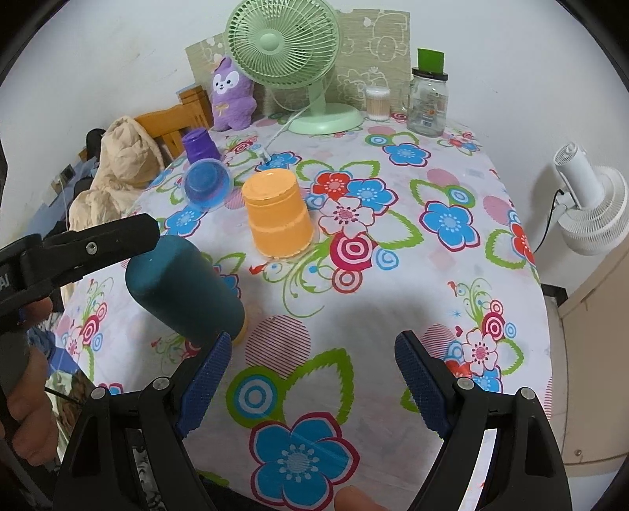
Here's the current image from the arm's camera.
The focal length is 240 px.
- If this picture were projected onto a screen, which side would the purple cup @ column 199, row 146 be on for the audience in front: right or left?
A: right B: left
- B
- Which side of the purple cup @ column 199, row 146 would you tap to send it away from the middle of the picture, right or left?
A: left B: right
- B
- If the camera may only move in a straight line, which of the orange cup @ column 280, row 224 or the purple cup @ column 199, row 146 is the longer trip to bump?
A: the orange cup B: the purple cup
- B
- If the camera fired its flash, would the orange cup @ column 280, row 224 catch less of that light than the purple plush?
A: yes B: no
- B
